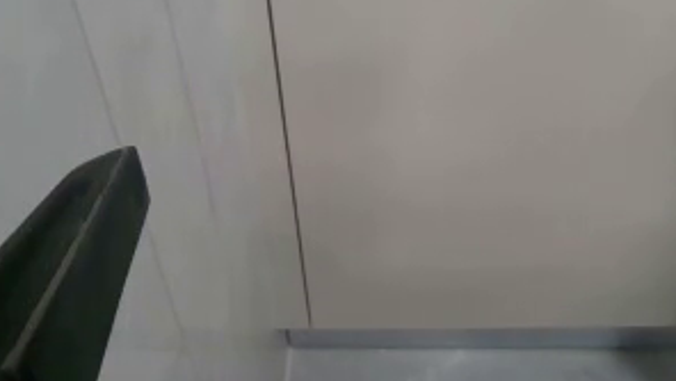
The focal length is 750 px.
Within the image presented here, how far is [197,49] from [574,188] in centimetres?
32.8

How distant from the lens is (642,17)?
489 mm

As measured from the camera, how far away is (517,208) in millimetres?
616

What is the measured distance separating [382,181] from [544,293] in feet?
0.719

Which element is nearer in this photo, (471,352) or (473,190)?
(473,190)

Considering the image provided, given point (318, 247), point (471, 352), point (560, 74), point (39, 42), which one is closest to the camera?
point (39, 42)

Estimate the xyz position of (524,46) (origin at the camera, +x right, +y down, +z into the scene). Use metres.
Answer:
(0.127, -0.099, 0.506)

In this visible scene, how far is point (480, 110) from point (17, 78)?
1.237 ft

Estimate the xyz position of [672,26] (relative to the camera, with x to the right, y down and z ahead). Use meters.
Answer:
(0.226, -0.111, 0.493)

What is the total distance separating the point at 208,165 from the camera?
0.462m

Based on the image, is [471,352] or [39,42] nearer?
[39,42]

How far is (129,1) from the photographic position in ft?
1.062

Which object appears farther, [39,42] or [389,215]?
[389,215]

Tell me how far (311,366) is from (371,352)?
0.226 ft

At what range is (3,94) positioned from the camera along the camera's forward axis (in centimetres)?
21.6

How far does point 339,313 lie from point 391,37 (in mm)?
311

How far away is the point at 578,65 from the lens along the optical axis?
51.4cm

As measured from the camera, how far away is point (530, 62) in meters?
0.514

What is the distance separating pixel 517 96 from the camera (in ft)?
1.753

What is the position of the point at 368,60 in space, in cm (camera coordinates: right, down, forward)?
(2.1, -9.1, 52.0)

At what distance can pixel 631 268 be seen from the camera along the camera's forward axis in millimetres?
672

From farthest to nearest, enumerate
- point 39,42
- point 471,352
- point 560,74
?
point 471,352 → point 560,74 → point 39,42

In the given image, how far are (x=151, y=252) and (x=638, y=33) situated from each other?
0.353 m
